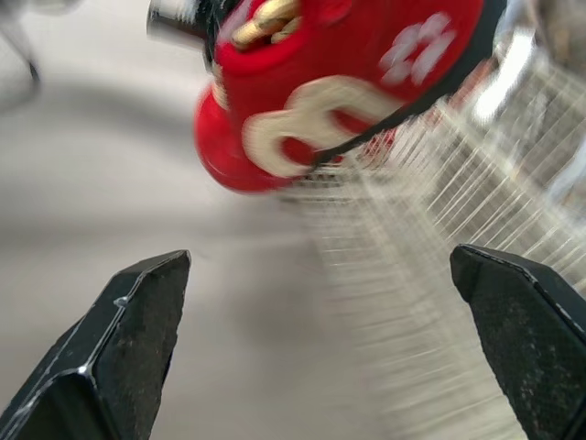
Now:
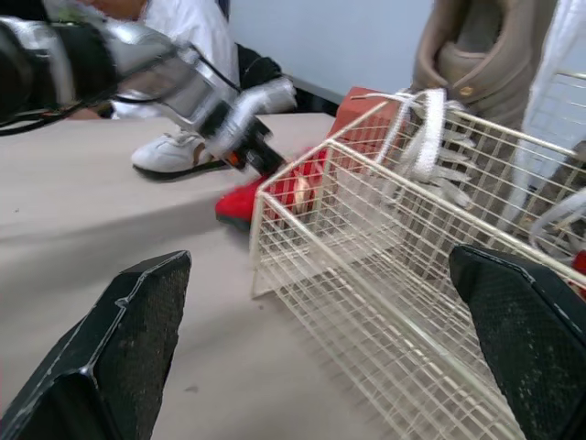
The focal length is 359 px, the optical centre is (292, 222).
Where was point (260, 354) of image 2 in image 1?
[263, 242]
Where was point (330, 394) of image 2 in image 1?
[312, 295]
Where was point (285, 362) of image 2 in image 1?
[283, 257]
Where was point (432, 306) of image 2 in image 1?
[435, 261]
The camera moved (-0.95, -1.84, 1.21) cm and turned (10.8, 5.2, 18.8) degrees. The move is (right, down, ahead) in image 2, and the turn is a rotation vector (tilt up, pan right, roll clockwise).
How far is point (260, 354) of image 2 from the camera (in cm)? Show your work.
In image 1: (263, 242)
Lens distortion: small
With the camera's turn undone = (263, 242) rotated by (-10.8, -5.2, -18.8) degrees = (249, 325)
Shift in y = 325 - 354 = -29 px
Pixels from centre = 325 - 222 = 103 px
Depth = (focal length · move down - pixels from centre · move ahead) / shift = (359 · (-1.84) - 103 · 1.21) / (-29) = (-660.56 - 124.63) / (-29) = -785.19 / (-29) = 27.1 cm
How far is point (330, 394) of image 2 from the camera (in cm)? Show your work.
In image 1: (312, 295)
Lens distortion: small
With the camera's turn undone = (312, 295) rotated by (-10.8, -5.2, -18.8) degrees = (315, 362)
Shift in y = 362 - 394 = -32 px
Pixels from centre = 362 - 222 = 140 px
Depth = (focal length · move down - pixels from centre · move ahead) / shift = (359 · (-1.84) - 140 · 1.21) / (-32) = (-660.56 - 169.4) / (-32) = -829.96 / (-32) = 25.9 cm
